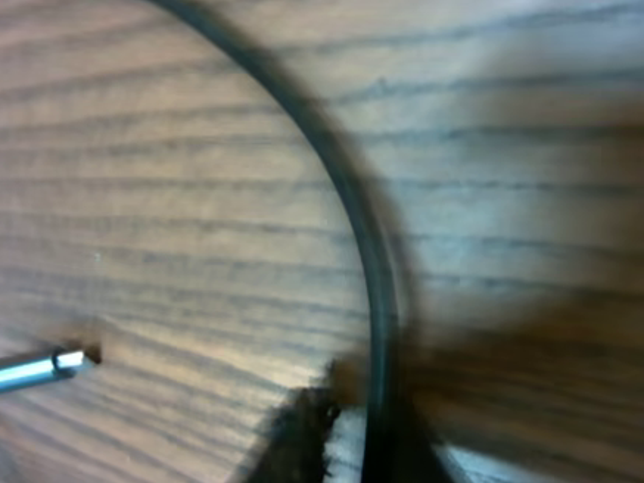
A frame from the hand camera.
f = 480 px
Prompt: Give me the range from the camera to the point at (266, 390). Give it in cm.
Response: Approx. 11.2 centimetres

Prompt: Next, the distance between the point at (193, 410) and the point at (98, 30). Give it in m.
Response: Approx. 0.094 metres

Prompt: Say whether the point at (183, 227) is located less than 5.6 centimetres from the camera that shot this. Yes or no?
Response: No

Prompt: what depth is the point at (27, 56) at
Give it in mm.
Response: Approx. 125 millimetres

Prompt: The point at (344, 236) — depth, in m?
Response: Approx. 0.097 metres

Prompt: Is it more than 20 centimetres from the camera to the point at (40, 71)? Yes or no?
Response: No

